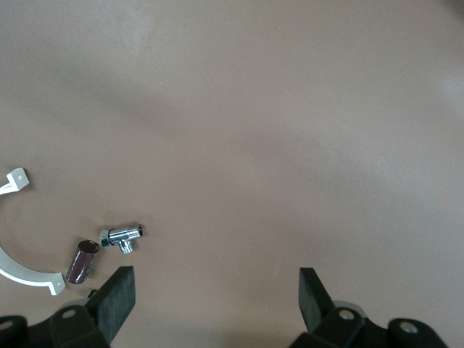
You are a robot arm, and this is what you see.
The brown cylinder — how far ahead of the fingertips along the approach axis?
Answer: About 240mm
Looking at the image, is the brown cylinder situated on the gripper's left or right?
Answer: Left
